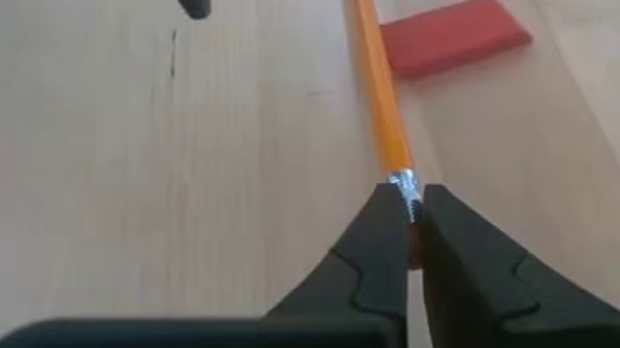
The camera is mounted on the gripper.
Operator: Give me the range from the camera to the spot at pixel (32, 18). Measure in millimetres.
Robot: approximately 187 millimetres
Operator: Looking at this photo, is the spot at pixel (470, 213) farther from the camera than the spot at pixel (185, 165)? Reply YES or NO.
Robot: NO
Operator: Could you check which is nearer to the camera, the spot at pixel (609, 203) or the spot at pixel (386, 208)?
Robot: the spot at pixel (386, 208)
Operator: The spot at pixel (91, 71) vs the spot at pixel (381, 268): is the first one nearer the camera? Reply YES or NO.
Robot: NO
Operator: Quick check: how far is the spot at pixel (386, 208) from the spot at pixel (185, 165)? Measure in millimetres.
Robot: approximately 69 millimetres
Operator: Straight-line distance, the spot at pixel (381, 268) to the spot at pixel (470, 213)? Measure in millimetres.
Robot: approximately 27 millimetres
